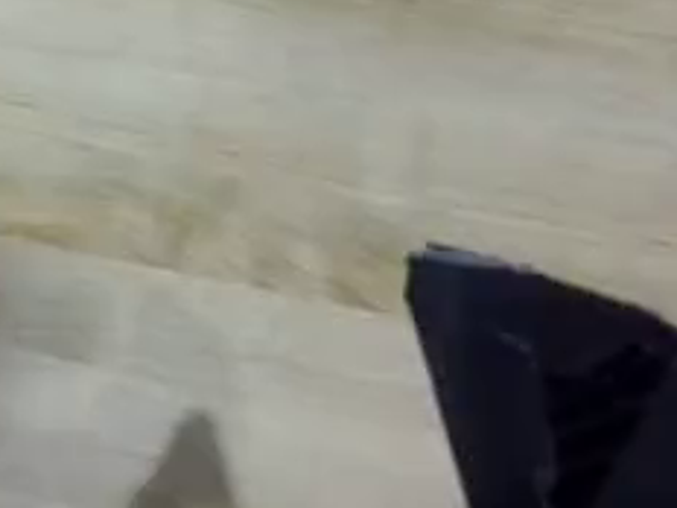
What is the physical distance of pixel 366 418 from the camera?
42.9 centimetres

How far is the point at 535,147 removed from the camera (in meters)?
0.467

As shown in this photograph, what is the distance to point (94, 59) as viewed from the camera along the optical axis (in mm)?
468

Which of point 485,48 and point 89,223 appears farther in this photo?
point 485,48

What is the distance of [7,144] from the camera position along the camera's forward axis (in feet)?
1.489

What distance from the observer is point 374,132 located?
465 mm

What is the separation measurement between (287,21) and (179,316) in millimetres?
144

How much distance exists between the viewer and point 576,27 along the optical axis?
1.593ft

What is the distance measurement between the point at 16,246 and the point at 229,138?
0.103m

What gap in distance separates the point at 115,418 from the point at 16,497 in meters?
0.049

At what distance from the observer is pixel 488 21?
1.588ft

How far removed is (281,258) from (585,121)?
0.464 ft

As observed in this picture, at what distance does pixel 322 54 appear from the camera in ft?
1.559

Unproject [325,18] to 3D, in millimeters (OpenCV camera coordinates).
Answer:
(-7, -106, 480)

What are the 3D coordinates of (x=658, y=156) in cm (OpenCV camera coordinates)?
(13.0, -4.1, 46.9)

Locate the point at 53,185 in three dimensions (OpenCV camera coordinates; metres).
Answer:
(-0.123, -0.030, 0.450)

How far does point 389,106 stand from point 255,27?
70mm

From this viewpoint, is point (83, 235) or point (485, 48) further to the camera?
point (485, 48)

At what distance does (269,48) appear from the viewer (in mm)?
475

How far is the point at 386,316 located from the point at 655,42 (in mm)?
170
